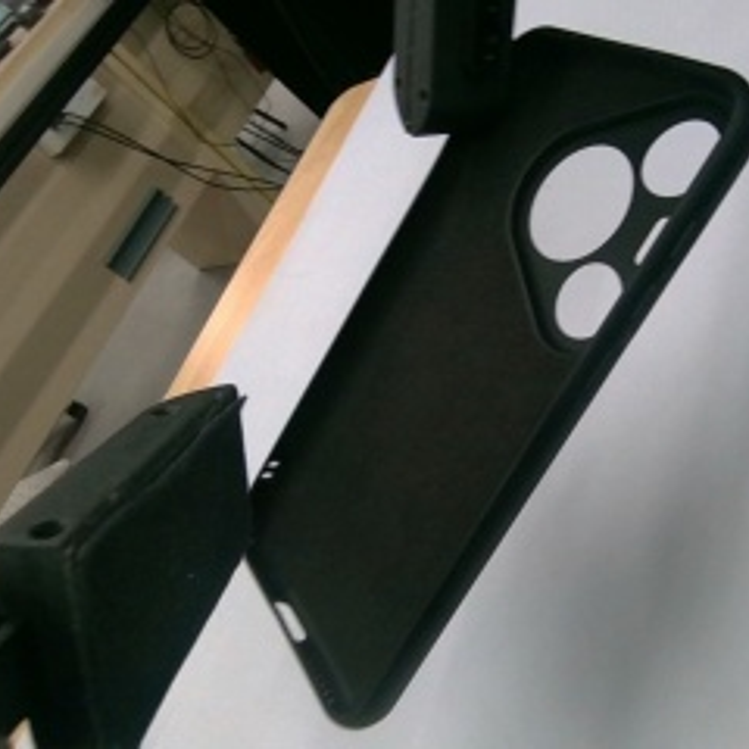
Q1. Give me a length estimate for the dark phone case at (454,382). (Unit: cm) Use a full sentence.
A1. Judging from the image, the dark phone case at (454,382) is about 16.0cm long.

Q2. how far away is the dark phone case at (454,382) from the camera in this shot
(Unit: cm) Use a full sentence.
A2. The range from the camera to the dark phone case at (454,382) is 16.4cm.

